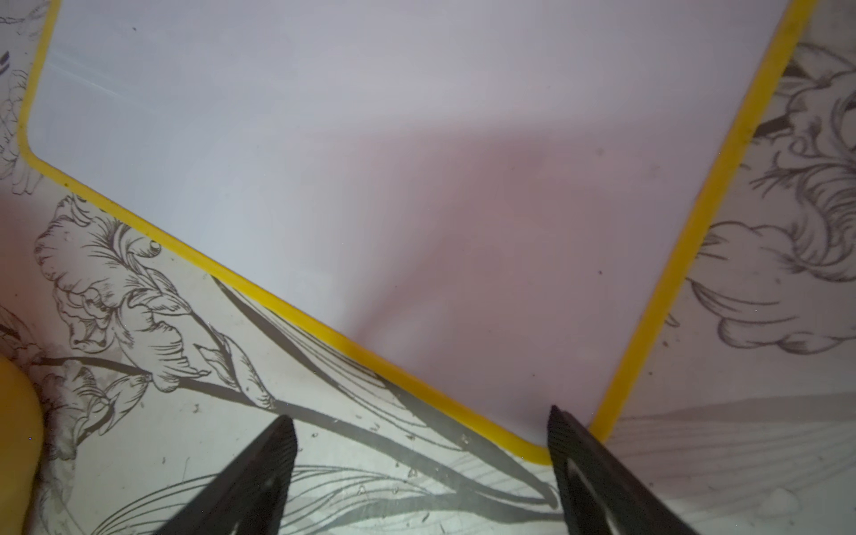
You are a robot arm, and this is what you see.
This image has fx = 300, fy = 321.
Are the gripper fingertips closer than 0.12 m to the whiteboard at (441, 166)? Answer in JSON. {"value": true}
